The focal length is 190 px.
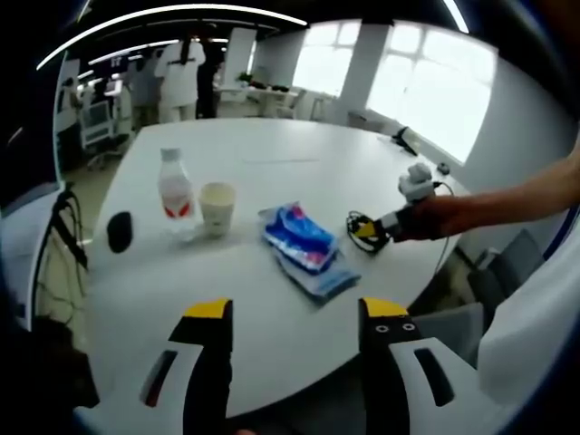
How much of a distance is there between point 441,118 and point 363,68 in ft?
5.27

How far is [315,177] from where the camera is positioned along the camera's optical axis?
1.996 feet

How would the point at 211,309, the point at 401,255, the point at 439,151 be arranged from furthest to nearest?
1. the point at 439,151
2. the point at 401,255
3. the point at 211,309

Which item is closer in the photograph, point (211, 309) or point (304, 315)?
point (211, 309)

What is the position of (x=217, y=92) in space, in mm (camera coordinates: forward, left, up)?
(2321, 1194, 1904)

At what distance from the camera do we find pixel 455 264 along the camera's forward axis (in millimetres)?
1658

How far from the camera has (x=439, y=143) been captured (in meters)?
1.86

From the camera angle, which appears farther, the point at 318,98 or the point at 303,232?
the point at 318,98

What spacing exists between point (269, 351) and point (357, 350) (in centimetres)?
13.4

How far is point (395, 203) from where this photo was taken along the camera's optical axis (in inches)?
24.11

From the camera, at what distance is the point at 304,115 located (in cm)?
328.0

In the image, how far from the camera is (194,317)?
82 millimetres

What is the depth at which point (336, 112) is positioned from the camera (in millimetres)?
2039

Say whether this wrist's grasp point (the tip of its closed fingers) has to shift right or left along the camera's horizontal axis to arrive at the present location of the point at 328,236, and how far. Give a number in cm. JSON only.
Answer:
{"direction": "right", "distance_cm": 6.3}

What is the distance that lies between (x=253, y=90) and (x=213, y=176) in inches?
122.70

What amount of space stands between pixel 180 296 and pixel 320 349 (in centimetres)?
22.1

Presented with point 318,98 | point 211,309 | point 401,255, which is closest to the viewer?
point 211,309

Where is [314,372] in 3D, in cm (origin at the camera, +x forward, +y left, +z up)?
(20.0, -2.6, -21.2)

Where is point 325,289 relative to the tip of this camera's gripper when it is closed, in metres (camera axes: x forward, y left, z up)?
(0.164, -0.050, -0.064)

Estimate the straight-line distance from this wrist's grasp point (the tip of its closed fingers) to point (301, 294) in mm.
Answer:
185

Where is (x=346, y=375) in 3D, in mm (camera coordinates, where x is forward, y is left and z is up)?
(201, -73, -230)

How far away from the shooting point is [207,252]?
1.021ft

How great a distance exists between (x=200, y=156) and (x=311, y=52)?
14.937ft

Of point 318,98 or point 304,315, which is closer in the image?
point 304,315

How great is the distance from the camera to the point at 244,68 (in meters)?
4.24

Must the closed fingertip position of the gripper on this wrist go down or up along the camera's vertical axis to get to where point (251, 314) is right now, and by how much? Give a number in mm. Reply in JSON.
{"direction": "down", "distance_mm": 92}

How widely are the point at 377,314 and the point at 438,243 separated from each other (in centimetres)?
58.0
